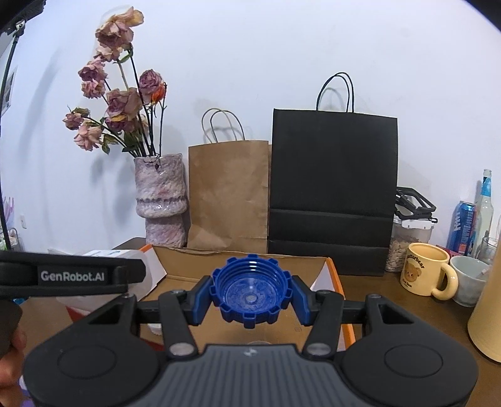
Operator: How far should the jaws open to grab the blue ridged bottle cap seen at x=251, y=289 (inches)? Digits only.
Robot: 2
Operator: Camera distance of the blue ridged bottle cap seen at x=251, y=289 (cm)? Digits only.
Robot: 14
